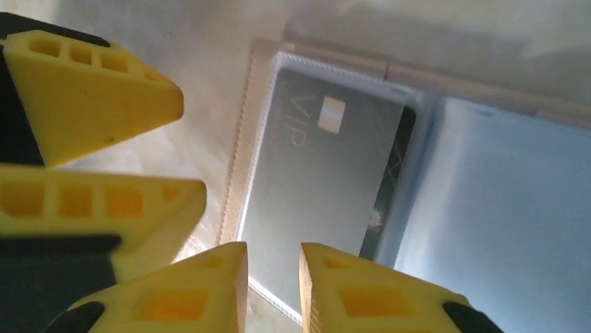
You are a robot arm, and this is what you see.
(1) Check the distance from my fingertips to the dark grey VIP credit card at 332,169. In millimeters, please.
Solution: My estimate: 50 mm.
